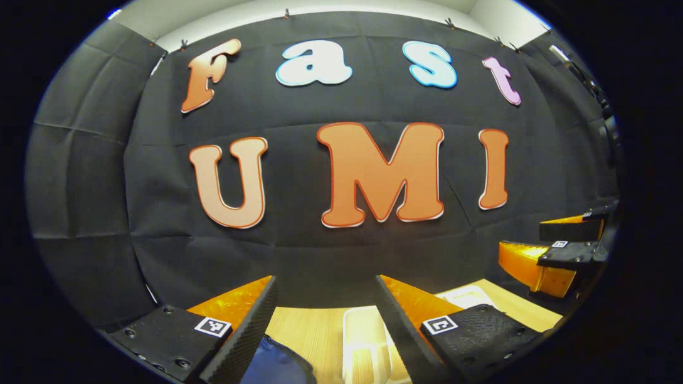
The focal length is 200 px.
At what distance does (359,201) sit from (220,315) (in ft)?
1.68

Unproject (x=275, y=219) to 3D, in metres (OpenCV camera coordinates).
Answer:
(-0.198, 0.095, 0.579)

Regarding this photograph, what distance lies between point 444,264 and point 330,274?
403mm

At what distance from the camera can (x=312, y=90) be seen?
53.8 cm

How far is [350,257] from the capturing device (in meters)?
0.60

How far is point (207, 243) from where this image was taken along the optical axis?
0.60 metres

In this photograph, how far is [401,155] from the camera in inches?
21.82

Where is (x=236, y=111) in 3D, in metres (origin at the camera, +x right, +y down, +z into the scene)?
(-0.337, -0.301, 0.542)

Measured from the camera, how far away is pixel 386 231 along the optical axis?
1.925 ft

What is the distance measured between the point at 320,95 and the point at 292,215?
42.0 centimetres

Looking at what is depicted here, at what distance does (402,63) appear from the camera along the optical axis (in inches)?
21.13

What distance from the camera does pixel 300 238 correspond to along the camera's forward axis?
1.929 ft

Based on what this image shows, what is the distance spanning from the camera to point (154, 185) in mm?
496

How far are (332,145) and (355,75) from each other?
281 millimetres

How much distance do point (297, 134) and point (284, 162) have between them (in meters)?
0.10

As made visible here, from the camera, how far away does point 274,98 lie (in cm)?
53.7

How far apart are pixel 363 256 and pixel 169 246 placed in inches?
28.75

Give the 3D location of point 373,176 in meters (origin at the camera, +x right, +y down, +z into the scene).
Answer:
(0.090, -0.050, 0.555)
